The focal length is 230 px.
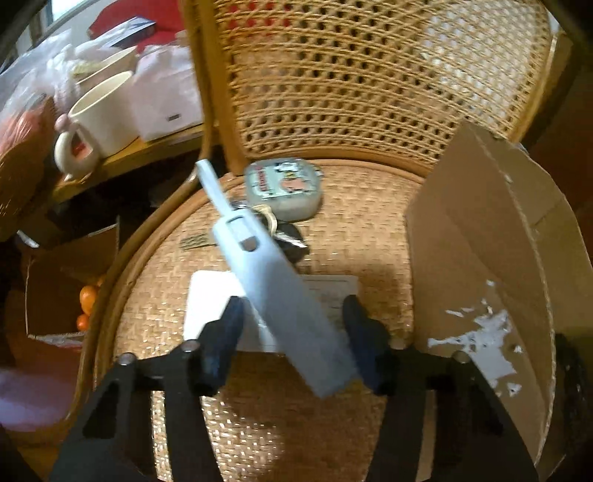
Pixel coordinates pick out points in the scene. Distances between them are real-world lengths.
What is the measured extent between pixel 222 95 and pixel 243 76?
0.022m

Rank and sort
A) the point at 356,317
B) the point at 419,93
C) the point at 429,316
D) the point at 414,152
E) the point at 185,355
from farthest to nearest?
the point at 414,152
the point at 419,93
the point at 429,316
the point at 356,317
the point at 185,355

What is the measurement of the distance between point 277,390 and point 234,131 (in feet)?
0.643

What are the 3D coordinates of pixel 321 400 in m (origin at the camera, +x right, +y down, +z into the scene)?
(0.017, 0.100, 0.118)

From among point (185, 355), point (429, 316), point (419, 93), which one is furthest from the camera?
point (419, 93)

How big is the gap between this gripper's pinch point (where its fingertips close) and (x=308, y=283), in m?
0.017

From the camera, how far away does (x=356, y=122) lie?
190mm

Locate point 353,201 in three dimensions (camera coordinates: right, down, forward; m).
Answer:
(0.055, -0.037, 0.201)

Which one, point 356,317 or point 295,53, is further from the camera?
point 295,53

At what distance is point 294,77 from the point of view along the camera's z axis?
5.81 inches

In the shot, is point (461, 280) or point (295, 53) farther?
point (295, 53)

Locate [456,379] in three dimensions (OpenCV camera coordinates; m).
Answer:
(0.055, 0.046, 0.052)

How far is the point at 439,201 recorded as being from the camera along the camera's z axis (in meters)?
0.135

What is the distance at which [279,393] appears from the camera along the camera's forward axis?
0.119 m

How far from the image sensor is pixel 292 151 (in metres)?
0.208

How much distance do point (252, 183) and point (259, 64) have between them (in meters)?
0.096

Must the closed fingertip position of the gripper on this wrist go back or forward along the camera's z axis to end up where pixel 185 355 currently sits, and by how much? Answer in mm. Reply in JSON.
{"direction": "back", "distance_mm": 63}

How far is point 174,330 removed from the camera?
133mm

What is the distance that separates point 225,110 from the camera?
157mm

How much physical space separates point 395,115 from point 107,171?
0.342 meters

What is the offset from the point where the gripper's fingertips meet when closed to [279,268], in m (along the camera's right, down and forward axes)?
(-0.007, -0.021, -0.011)

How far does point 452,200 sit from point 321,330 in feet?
0.373

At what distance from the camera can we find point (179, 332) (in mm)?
133

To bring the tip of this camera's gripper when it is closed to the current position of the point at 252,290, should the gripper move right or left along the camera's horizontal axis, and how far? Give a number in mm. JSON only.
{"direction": "left", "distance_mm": 21}

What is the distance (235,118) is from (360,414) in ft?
0.782

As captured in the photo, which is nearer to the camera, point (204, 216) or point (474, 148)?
point (474, 148)

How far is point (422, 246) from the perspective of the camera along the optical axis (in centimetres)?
15.4
